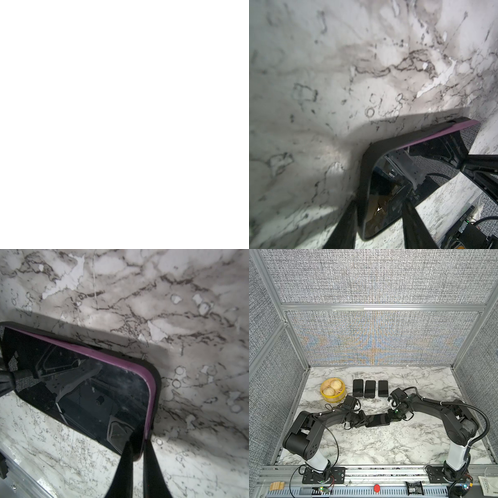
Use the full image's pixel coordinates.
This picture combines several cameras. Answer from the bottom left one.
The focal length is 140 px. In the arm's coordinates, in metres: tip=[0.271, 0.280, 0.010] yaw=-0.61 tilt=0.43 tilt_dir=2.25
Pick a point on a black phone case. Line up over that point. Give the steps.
Black phone case: pixel (157, 382)
Where the gripper would land: (144, 433)
Error right in the picture: about 0.009 m
Error up in the picture: about 0.044 m
Picture right, in the arm's axes = (cos(yaw), sin(yaw)) = (cos(-0.61), sin(-0.61)) = (0.820, -0.573)
Picture up, in the arm's axes = (-sin(yaw), cos(yaw)) = (0.573, 0.820)
Move = error right * picture right + error up * picture up = 0.009 * (0.820, -0.573) + 0.044 * (0.573, 0.820) = (0.033, 0.031) m
Goal = tip + move = (0.271, 0.280) + (0.033, 0.031) = (0.304, 0.311) m
Distance to move = sqrt(0.033^2 + 0.031^2) = 0.045 m
Lined up to begin with (within 0.02 m)? 0.045 >= 0.02, so no
